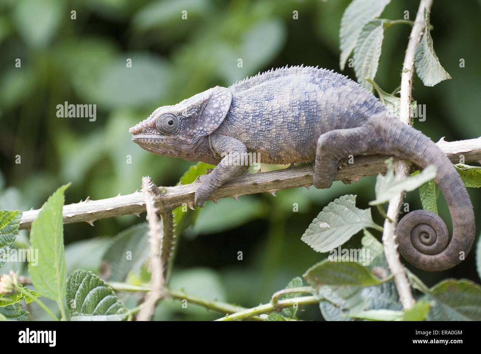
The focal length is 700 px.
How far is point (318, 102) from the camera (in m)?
0.37
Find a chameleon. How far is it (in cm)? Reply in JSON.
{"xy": [314, 137], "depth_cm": 37.4}
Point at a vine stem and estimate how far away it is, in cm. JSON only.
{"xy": [228, 306], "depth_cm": 40.0}
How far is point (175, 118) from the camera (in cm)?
40.1
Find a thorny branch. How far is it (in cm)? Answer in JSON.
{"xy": [153, 254], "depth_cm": 29.0}
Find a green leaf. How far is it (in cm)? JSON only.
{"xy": [49, 249], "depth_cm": 31.9}
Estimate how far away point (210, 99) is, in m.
0.40
